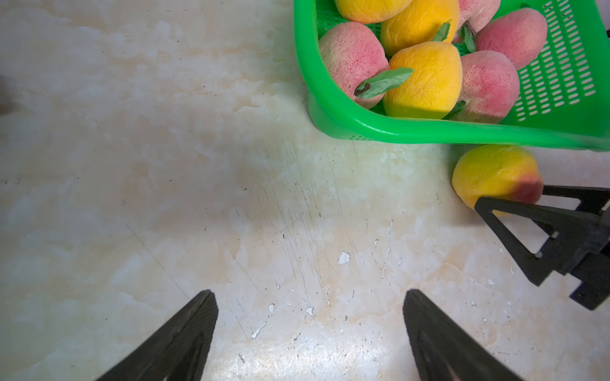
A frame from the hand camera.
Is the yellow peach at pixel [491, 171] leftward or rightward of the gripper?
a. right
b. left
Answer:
a.
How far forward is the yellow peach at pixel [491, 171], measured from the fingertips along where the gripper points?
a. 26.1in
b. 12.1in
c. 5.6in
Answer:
c.
